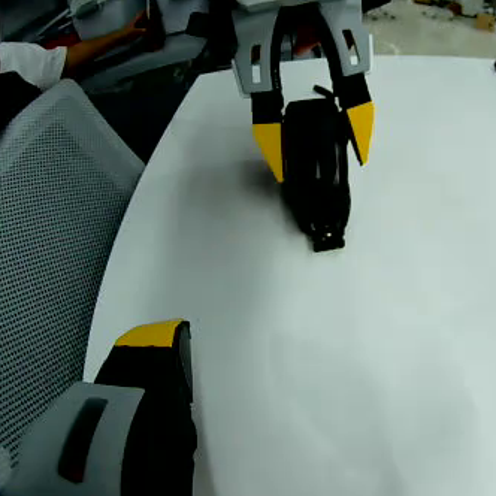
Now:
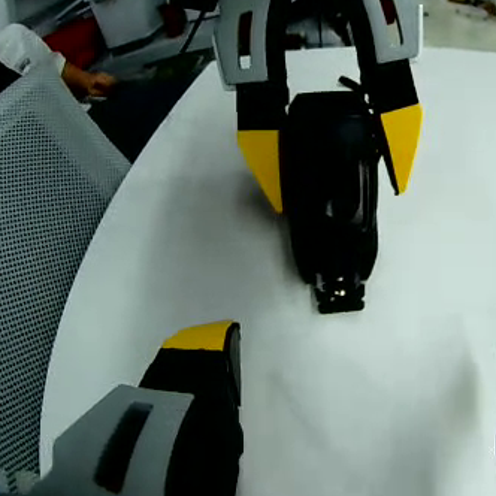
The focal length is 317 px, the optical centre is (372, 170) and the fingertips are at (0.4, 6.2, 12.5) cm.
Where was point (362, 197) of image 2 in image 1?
[338, 167]
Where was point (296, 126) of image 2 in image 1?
[290, 121]
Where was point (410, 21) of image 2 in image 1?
[363, 46]
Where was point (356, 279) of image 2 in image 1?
[337, 224]
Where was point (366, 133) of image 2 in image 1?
[338, 124]
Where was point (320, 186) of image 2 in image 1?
[310, 155]
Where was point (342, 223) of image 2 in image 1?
[326, 185]
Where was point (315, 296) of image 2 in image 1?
[311, 238]
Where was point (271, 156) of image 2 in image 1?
[275, 141]
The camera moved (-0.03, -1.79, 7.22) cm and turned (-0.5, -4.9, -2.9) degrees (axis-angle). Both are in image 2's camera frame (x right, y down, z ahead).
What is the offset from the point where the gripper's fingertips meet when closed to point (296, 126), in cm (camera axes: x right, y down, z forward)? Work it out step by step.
Same point in image 1: (290, 121)
Lens distortion: too large to triangulate
Estimated depth ~ 14.0 cm
Right of the camera = (x - centre x) * depth / focal length = (296 - 372) * 14.0 / 317 = -3.4 cm
Down from the camera = (y - centre y) * depth / focal length = (126 - 170) * 14.0 / 317 = -1.9 cm
Offset = (right, down, depth) - fingertips = (-3.4, -1.9, 14.0) - (0.4, 6.2, 12.5) = (-3.8, -8.1, 1.5) cm
Is that point where the fingertips would close? no
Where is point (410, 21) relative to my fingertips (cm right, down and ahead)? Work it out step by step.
Same point in image 1: (363, 46)
Lens distortion: too large to triangulate
Estimated depth ~ 13.6 cm
Right of the camera ~ 1.8 cm
Down from the camera ~ -7.0 cm
Offset = (right, down, depth) - fingertips = (1.8, -7.0, 13.6) - (0.4, 6.2, 12.5) = (1.4, -13.2, 1.1) cm
Is that point where the fingertips would close? no
